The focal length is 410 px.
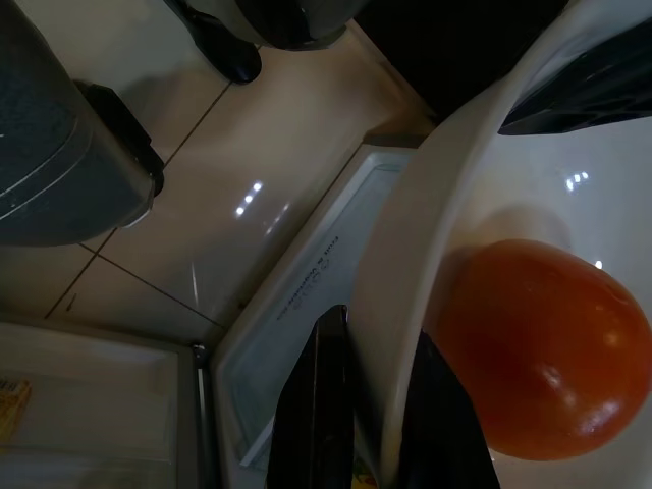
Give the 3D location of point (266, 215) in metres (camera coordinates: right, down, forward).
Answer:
(-0.110, -0.042, 0.763)

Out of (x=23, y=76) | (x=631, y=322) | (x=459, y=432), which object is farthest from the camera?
(x=23, y=76)

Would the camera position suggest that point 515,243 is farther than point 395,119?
No

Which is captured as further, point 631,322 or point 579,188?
point 579,188

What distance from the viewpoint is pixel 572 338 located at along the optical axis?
103 mm

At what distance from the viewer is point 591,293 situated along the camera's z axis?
10.8cm

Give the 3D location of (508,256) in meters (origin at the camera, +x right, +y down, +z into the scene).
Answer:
(0.053, 0.005, 0.120)

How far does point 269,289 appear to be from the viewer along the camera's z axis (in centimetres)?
74.2

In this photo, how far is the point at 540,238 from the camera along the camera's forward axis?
14.6cm

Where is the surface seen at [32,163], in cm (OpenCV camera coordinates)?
(-11.0, -2.8, 15.4)

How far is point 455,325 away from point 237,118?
658 millimetres

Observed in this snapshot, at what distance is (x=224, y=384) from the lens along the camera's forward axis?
2.316 feet

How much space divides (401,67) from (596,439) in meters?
0.76

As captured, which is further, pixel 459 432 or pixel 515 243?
pixel 515 243

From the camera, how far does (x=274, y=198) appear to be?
2.493 feet

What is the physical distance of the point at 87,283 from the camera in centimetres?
69.4

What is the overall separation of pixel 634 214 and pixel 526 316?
0.08m

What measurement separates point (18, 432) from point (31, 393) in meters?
0.04

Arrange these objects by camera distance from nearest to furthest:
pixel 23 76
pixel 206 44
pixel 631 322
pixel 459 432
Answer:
pixel 459 432 → pixel 631 322 → pixel 23 76 → pixel 206 44

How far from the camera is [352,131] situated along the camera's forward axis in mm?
773

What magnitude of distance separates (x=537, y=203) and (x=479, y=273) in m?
0.04

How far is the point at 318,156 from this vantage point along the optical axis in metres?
0.77

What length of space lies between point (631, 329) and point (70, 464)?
464 mm
